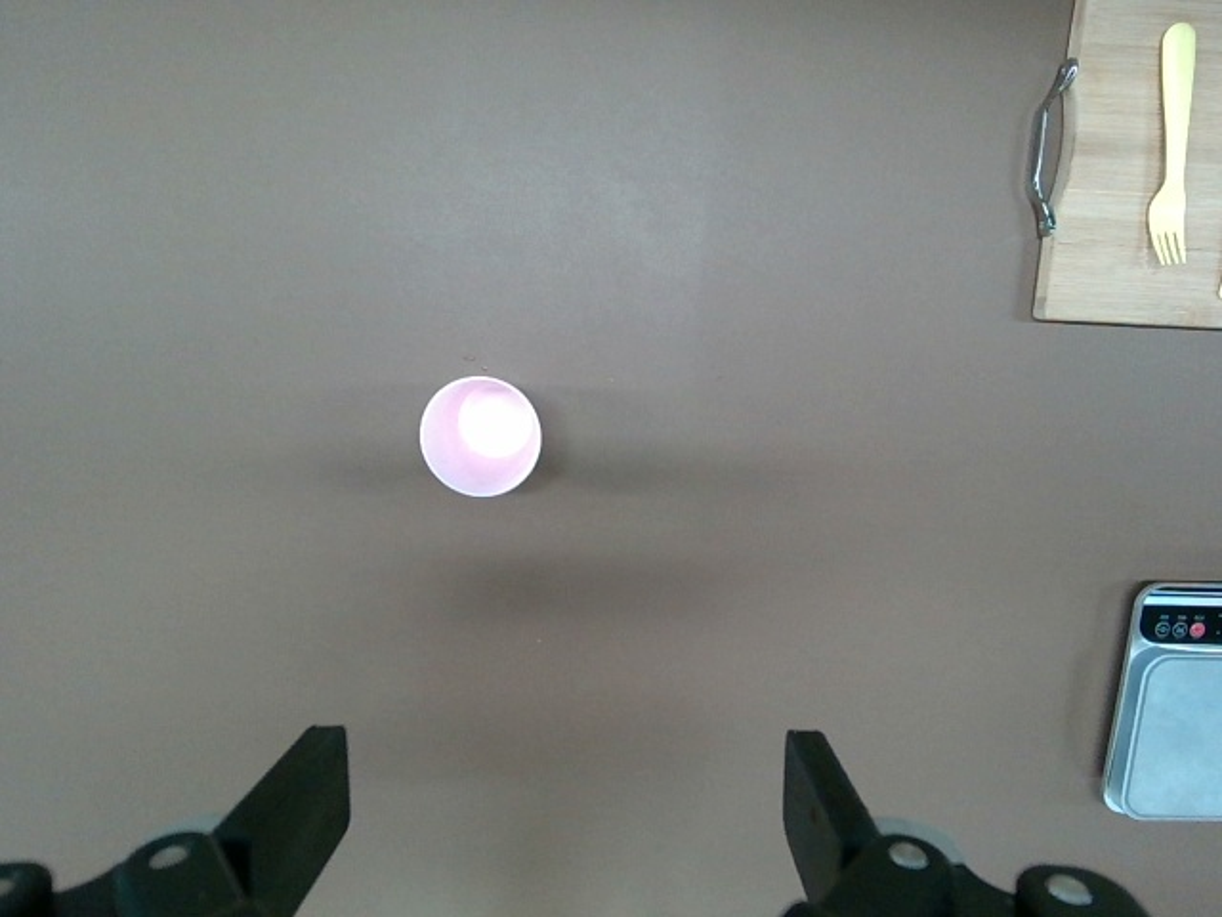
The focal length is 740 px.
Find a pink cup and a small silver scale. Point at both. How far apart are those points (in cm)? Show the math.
Pink cup: pixel (482, 438), depth ≈ 54.2 cm
Small silver scale: pixel (1165, 749), depth ≈ 59.0 cm
Gap across the image ≈ 59.4 cm
Depth gap = 59.0 - 54.2 = 4.8 cm
Distance = √(gap across the image² + depth gap²) = √(59.4² + 4.8²) = 59.6 cm
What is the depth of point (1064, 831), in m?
0.639
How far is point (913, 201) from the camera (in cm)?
53.2
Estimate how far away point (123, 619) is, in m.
0.563
